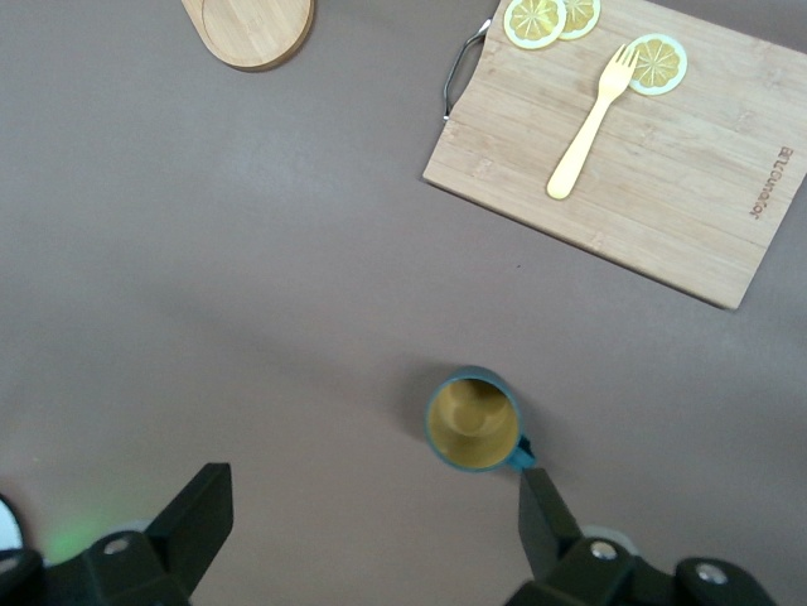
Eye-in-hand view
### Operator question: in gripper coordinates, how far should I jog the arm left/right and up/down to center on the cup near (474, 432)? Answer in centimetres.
right: 7.7 and down: 9.1

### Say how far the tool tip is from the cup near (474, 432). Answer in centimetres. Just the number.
34.2

